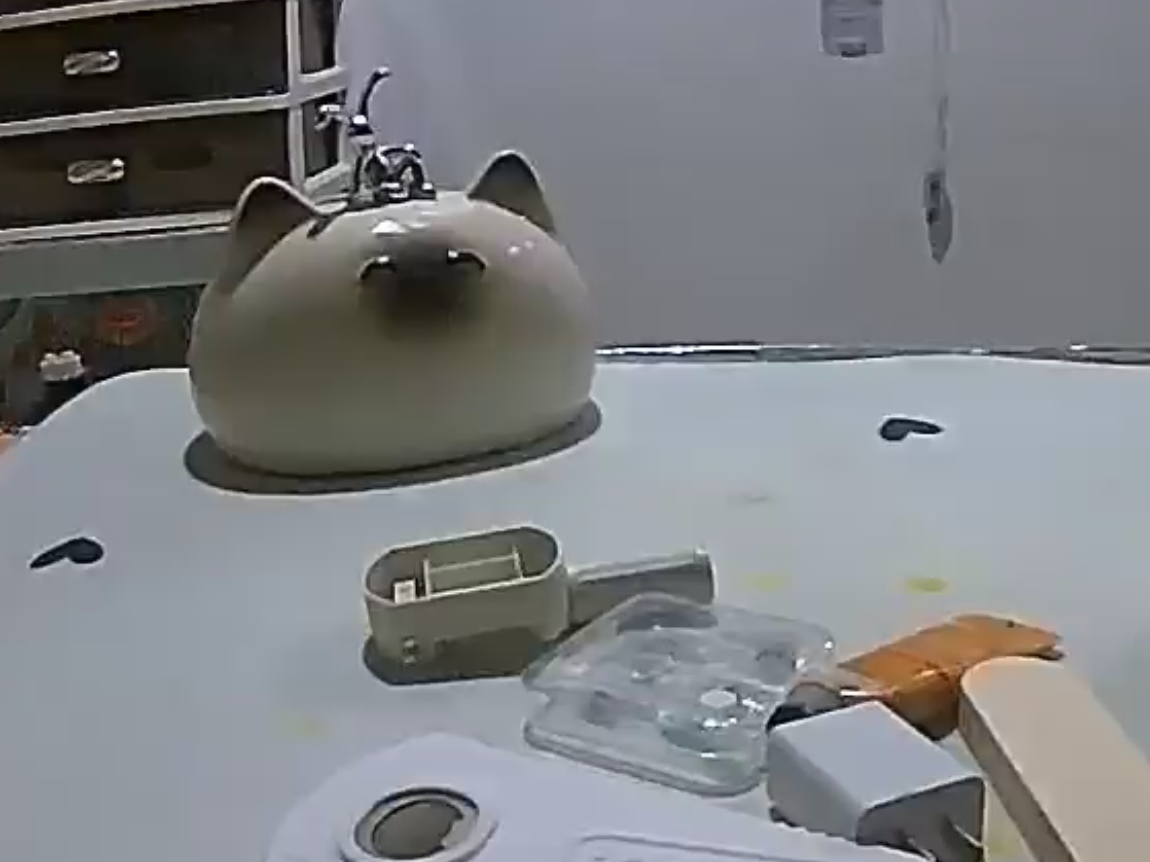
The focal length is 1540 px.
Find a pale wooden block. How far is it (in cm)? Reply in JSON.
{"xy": [1101, 805], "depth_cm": 36.9}
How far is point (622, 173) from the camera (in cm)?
141.5
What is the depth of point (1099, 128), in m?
1.388
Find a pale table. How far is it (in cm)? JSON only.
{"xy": [42, 712], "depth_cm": 44.2}
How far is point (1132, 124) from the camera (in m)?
1.384
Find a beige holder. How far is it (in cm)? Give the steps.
Location: (474, 599)
Edges: (367, 617), (566, 580)
Size in the image = sqrt((566 - 367)^2 + (617 - 580)^2) = 202 px
True size ≈ 6.3 cm
Distance from the camera = focal length * true size / size in the image = 1540 * 6.3 / 202 = 48.0 cm
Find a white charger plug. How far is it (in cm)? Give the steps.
Location: (875, 784)
Edges: (771, 739), (982, 815)
Size in the image = sqrt((982 - 771)^2 + (815 - 739)^2) = 224 px
True size ≈ 5.6 cm
Distance from the camera = focal length * true size / size in the image = 1540 * 5.6 / 224 = 38.5 cm
